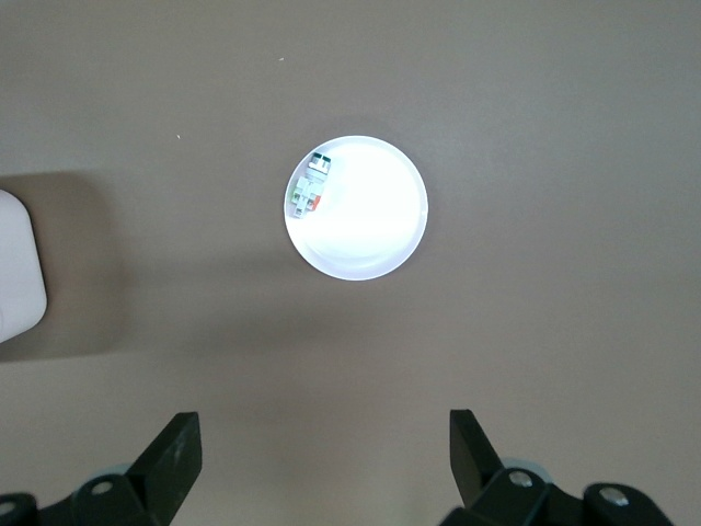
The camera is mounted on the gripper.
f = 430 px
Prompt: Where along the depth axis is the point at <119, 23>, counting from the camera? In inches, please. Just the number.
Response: 21.0

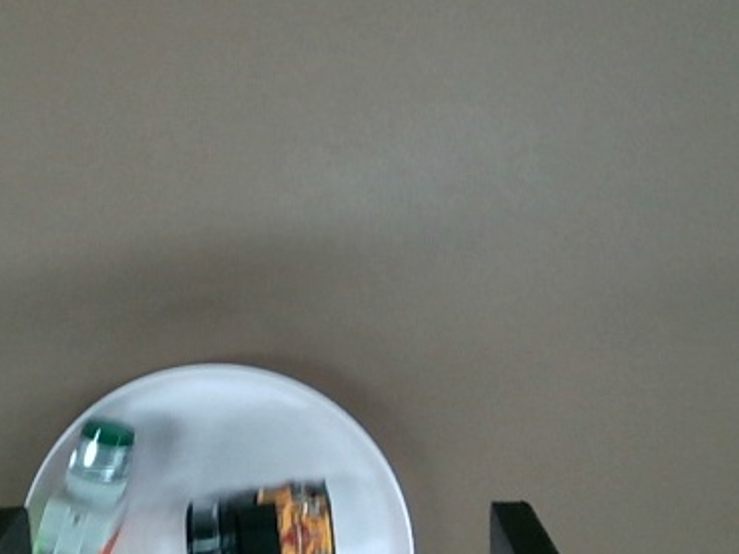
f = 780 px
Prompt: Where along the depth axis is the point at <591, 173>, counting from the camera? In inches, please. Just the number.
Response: 15.2

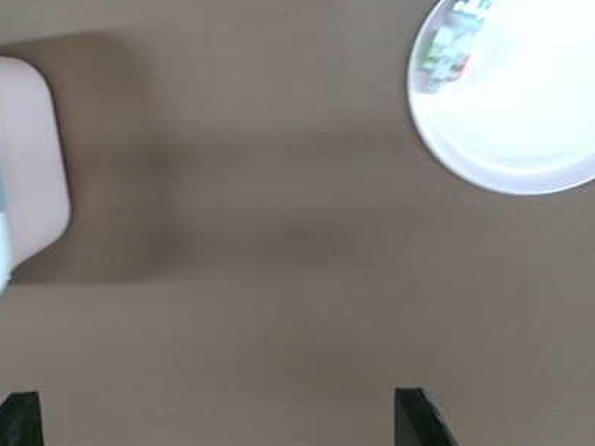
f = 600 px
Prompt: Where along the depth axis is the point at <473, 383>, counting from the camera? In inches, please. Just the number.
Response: 22.1

